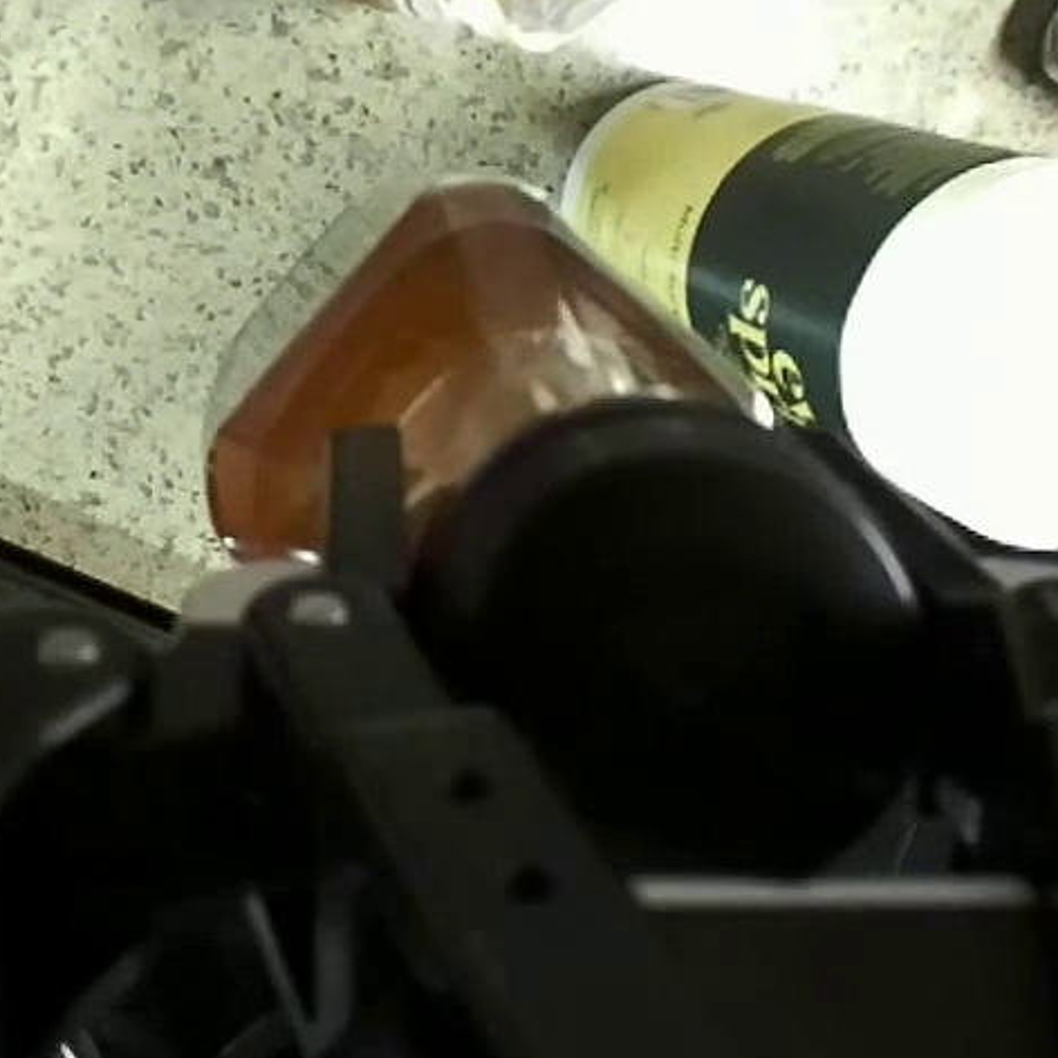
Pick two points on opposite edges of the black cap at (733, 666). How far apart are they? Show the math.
Physical size ≈ 4.3 cm
Edge pixels: (511, 444), (874, 807)
Size in pixels = √((874 - 511)² + (807 - 444)²) = 513 px
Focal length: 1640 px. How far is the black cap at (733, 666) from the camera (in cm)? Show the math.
Depth = focal length × physical size / size in pixels = 1640 × 4.3 / 513 = 13.7 cm
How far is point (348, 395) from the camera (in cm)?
20.4
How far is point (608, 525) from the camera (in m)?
0.14
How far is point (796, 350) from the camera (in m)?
0.39
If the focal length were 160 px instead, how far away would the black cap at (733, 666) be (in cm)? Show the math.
Depth = focal length × physical size / size in pixels = 160 × 4.3 / 513 = 1.3 cm
